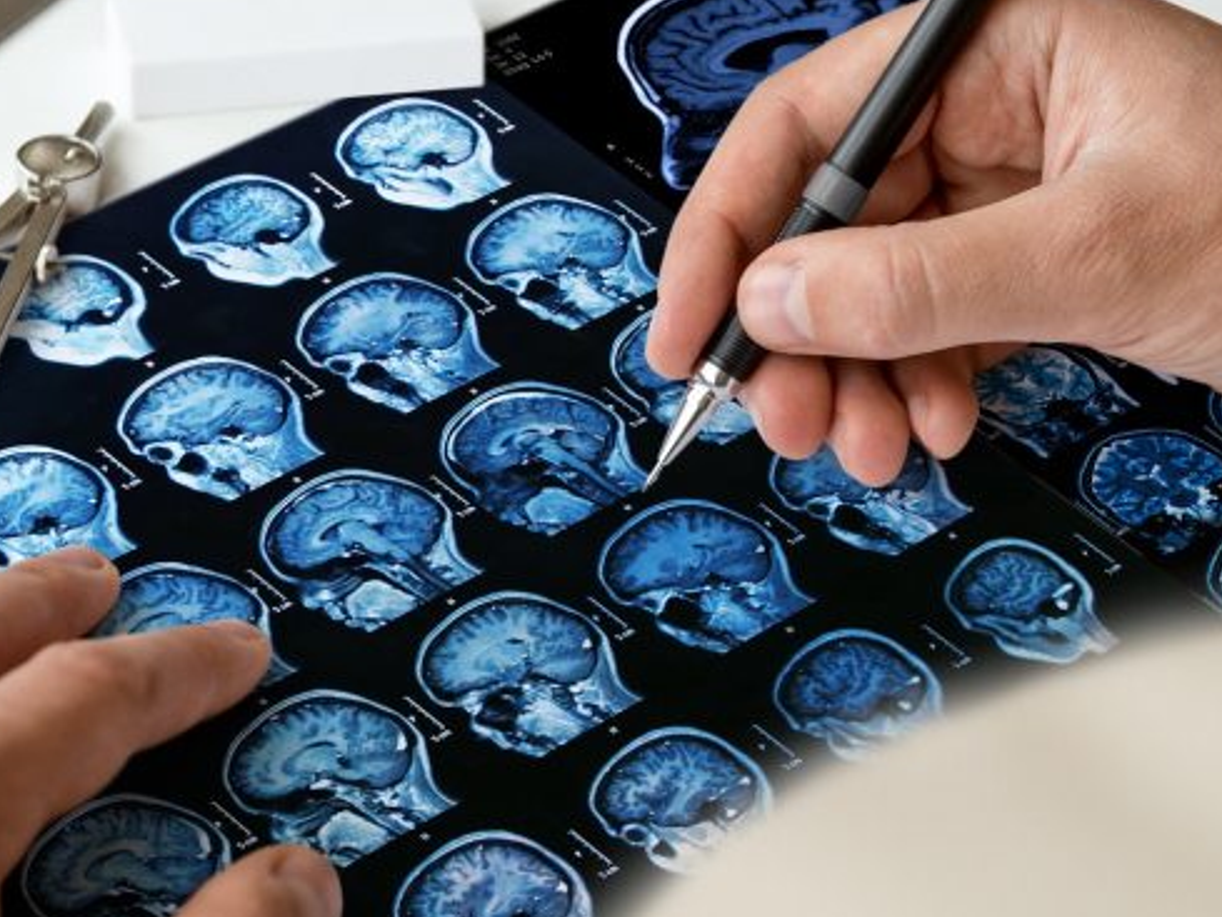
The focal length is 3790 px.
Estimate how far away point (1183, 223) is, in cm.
57.7
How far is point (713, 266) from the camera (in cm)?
59.1
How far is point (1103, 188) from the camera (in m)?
0.576
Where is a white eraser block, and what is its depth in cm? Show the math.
Position in the image: (293, 38)
Opposite edges: (111, 51), (481, 26)
Size in pixels = √((481 - 111)² + (51 - 26)²) = 371 px
Actual size ≈ 6.3 cm
Distance from the camera = focal length × actual size / size in pixels = 3790 × 6.3 / 371 = 64.4 cm
